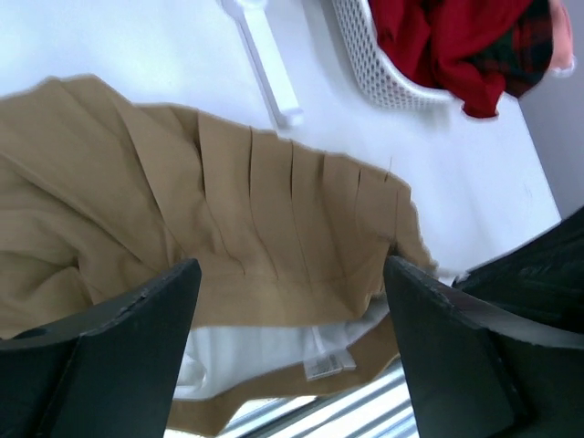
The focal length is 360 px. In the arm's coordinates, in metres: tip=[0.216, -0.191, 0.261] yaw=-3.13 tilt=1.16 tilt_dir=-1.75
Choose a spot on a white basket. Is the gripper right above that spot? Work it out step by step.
White basket: at (388, 88)
Going straight down, the gripper lands at: (216, 286)
Error right in the image ≈ 0.222 m
Error up in the image ≈ 0.263 m
Image right, in the arm's axes = (cos(yaw), sin(yaw)) = (cos(-3.13), sin(-3.13)) = (-1.000, -0.012)
Image up, in the arm's axes = (-sin(yaw), cos(yaw)) = (0.012, -1.000)
Move = error right · image right + error up · image up = 0.222 · (-1.000, -0.012) + 0.263 · (0.012, -1.000) = (-0.219, -0.266) m
Target = tip + move = (0.216, -0.191) + (-0.219, -0.266) = (-0.003, -0.457) m
Length of the move = √((-0.219)² + (-0.266)²) = 0.345 m
Lined up (within 0.02 m)? 0.345 ≥ 0.02, so no
